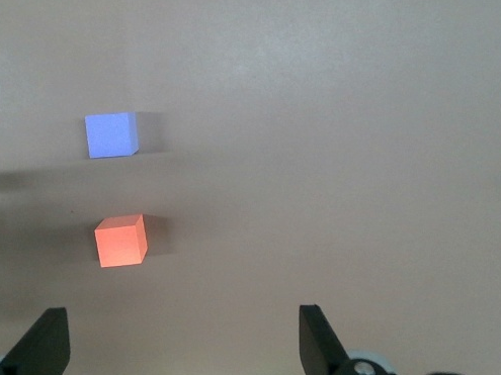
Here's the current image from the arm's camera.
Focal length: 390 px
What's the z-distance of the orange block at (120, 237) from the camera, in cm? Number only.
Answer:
57.9
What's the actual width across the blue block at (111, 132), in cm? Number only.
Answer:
6.9
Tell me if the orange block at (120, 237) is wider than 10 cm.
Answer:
no
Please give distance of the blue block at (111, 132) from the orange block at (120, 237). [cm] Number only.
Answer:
15.4
